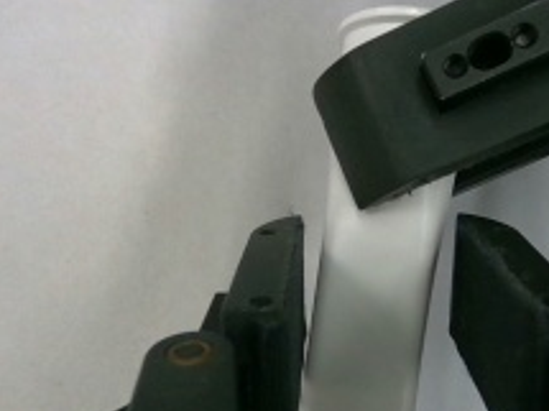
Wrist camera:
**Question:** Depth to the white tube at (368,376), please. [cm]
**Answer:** 9.3 centimeters

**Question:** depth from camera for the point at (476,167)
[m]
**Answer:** 0.105 meters

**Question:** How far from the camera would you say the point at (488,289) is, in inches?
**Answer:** 3.1 inches

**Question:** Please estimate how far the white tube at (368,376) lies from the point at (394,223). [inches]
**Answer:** 1.1 inches

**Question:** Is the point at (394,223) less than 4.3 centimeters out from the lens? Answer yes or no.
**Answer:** No

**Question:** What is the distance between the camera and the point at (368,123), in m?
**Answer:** 0.082 meters

